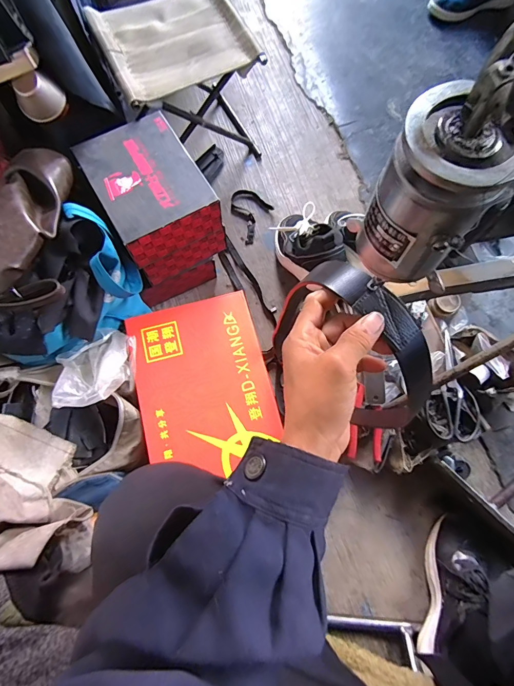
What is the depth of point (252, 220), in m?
0.835
